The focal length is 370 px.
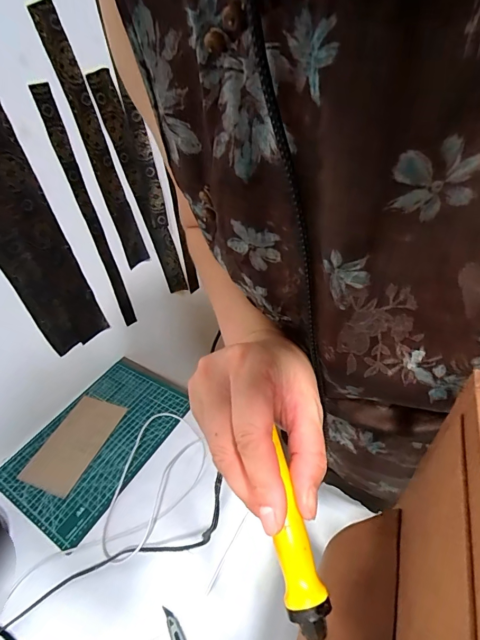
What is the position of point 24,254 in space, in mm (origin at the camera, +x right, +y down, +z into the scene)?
(-340, -103, 584)

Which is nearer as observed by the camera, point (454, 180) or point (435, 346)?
point (454, 180)

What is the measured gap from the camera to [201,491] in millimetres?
574

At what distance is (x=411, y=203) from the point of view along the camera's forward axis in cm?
16.1

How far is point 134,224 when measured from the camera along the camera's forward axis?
74.3 cm

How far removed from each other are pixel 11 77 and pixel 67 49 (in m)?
0.10

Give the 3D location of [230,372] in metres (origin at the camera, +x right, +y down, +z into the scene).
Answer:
(-0.005, 0.029, 0.203)

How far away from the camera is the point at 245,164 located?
203 millimetres

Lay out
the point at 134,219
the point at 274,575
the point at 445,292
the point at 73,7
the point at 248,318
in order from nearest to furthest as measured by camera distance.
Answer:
the point at 445,292 < the point at 248,318 < the point at 274,575 < the point at 73,7 < the point at 134,219

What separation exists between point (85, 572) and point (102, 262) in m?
0.50

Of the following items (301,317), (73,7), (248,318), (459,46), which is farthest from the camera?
(73,7)

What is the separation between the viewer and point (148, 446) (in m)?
0.64

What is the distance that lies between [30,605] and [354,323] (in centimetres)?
57.3

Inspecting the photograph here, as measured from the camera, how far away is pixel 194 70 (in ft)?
0.67

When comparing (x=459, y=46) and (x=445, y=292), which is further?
(x=445, y=292)

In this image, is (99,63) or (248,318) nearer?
(248,318)

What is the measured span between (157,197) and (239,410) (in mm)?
649

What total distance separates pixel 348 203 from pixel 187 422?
570 mm

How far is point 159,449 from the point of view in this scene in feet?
2.09

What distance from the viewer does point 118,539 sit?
53.7cm

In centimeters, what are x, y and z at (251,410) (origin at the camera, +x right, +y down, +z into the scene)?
(0.6, 4.6, 18.9)

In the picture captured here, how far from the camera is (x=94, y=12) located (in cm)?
57.4

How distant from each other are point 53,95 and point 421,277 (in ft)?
2.01
